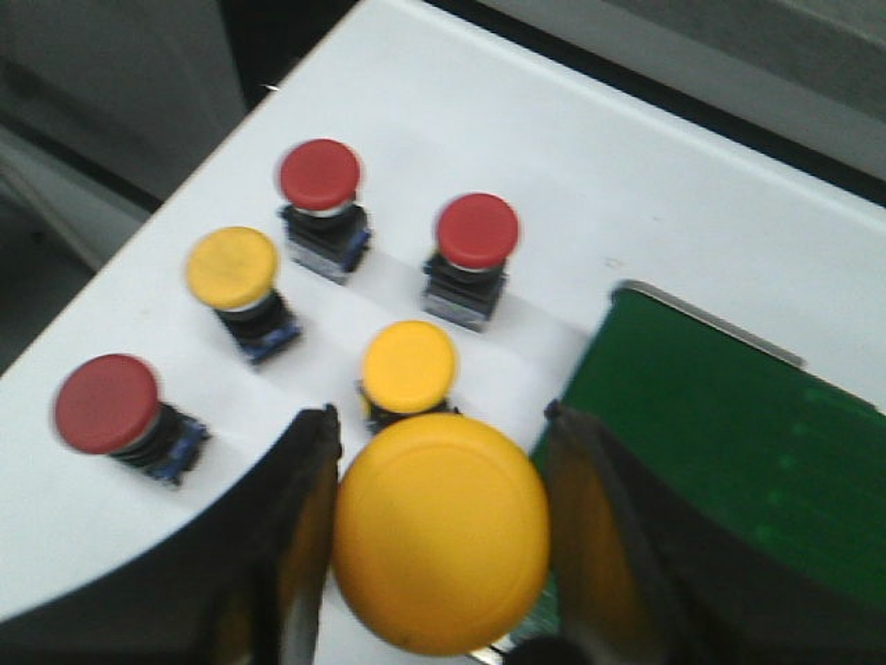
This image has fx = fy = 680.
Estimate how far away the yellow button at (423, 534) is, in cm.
11.2
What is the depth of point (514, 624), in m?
0.105
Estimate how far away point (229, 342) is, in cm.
34.4
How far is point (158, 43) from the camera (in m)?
0.711
